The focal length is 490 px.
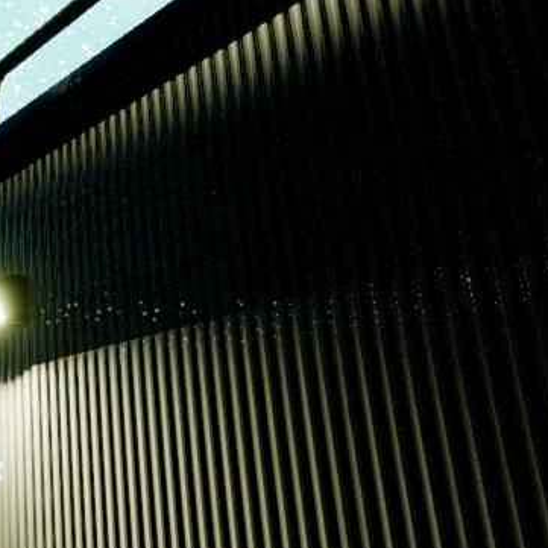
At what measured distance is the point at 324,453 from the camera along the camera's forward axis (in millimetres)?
1694

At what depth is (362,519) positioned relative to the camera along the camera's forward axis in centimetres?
158

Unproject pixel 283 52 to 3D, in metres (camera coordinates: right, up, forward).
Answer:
(0.05, 0.90, 2.00)

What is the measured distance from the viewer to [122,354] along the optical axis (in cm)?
243

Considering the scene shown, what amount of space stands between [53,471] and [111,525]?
20.1 inches

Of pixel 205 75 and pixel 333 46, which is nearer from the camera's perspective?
pixel 333 46

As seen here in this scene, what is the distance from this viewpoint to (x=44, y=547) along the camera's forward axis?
266 centimetres

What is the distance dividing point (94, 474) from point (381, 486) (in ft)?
5.00

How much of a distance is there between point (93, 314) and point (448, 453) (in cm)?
188

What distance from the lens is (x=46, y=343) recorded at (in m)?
2.83

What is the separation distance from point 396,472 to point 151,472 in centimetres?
118

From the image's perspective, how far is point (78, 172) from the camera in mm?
2812

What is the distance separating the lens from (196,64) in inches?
91.1

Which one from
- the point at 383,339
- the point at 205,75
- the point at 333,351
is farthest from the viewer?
the point at 205,75

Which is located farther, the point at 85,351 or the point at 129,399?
the point at 85,351

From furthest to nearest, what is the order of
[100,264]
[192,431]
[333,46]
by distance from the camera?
[100,264] > [192,431] > [333,46]

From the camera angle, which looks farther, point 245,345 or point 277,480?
point 245,345

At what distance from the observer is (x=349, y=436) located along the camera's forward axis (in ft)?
5.37

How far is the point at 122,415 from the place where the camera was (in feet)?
7.83

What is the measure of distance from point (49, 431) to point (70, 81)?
1.75 m

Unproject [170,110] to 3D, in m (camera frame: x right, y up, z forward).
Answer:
(-0.46, 0.77, 2.39)

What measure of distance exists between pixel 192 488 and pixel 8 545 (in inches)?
57.2

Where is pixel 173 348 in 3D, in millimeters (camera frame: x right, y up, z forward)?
(-414, -326, 2217)
